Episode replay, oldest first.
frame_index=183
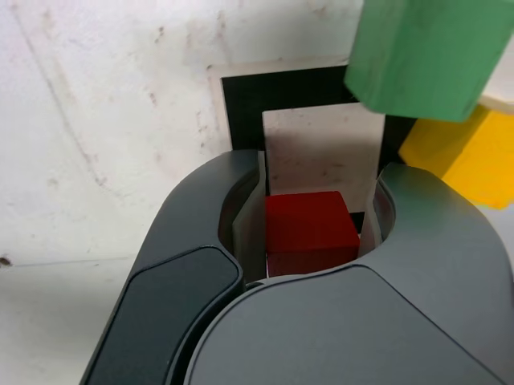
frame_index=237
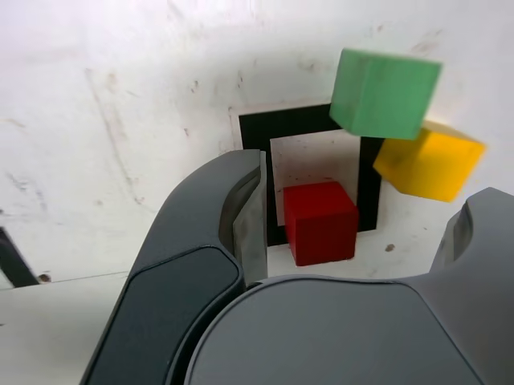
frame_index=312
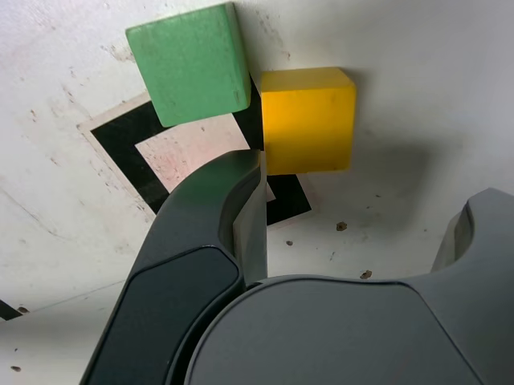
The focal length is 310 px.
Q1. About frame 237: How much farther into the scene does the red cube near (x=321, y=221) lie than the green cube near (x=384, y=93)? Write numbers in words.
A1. Four centimetres

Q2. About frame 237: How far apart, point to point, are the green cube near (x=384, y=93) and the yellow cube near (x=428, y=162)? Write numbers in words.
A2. Five centimetres

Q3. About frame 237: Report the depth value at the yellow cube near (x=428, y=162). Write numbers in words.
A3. Seventeen centimetres

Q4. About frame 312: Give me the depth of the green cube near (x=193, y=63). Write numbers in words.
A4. Thirteen centimetres

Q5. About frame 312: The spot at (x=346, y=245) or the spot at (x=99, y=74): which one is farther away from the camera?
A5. The spot at (x=346, y=245)

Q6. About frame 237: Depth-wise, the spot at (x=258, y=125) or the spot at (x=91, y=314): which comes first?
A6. The spot at (x=258, y=125)

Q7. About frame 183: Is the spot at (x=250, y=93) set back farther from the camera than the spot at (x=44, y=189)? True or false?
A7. False

